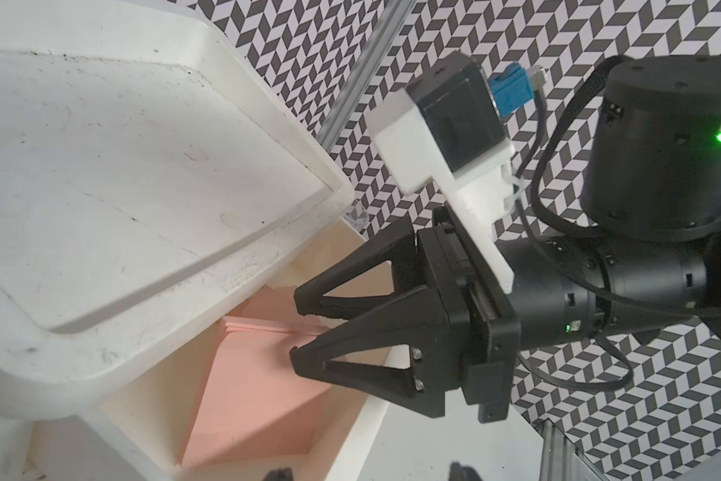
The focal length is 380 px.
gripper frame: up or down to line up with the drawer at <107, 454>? down
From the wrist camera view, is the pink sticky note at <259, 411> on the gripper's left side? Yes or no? yes
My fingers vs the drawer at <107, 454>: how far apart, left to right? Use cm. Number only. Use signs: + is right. -9.2
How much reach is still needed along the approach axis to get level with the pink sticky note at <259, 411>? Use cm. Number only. 10.4
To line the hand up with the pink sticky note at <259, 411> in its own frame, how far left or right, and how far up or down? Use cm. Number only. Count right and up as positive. [-5.8, -9.1]
